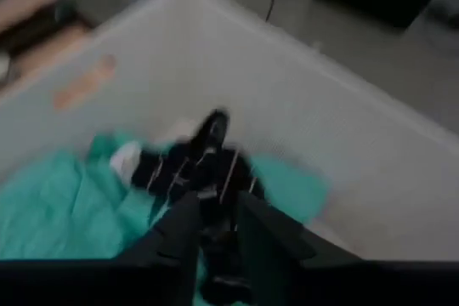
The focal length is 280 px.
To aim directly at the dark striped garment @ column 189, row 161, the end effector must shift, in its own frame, down.
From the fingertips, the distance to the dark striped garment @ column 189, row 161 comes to 0.14 metres.
